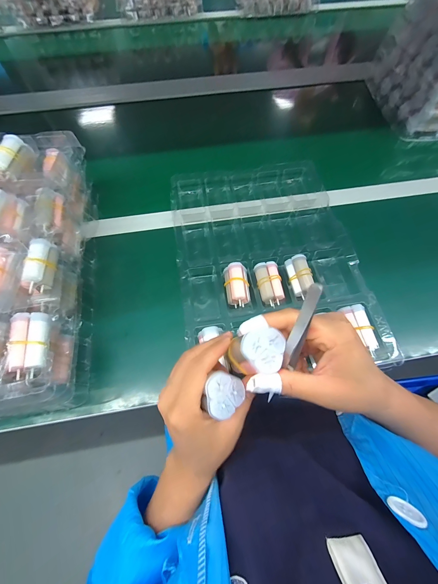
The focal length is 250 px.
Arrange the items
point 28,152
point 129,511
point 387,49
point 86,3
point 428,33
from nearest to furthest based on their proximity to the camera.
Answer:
point 129,511 < point 28,152 < point 428,33 < point 387,49 < point 86,3

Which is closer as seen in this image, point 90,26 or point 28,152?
point 28,152

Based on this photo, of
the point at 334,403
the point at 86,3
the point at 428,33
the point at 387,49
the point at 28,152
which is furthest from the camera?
the point at 86,3

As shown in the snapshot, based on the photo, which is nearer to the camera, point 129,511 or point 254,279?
point 129,511

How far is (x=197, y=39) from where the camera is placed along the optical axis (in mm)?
905

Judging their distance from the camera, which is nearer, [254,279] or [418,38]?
[254,279]

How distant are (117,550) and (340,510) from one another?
18.9 centimetres

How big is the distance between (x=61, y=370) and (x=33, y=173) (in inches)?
11.65

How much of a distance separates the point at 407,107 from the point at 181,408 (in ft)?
2.537

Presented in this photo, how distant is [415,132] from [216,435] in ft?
2.466

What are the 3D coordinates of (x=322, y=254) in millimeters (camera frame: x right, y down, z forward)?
(176, -64, 420)

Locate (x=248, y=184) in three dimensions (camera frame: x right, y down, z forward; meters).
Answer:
(0.059, -0.215, 0.494)

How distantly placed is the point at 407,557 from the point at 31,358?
0.337 meters

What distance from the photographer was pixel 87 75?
943 mm

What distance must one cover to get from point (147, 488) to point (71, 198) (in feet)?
1.404

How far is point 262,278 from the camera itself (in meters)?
0.377

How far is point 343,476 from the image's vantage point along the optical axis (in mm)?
191

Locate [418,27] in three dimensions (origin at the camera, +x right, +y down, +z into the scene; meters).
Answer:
(0.411, -0.544, 0.506)

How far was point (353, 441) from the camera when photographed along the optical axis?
22.3cm

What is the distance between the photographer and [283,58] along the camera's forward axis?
128.8 cm

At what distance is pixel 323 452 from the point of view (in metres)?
0.214

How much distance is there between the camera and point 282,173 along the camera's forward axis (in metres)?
0.486

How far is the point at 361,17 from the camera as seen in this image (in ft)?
3.486
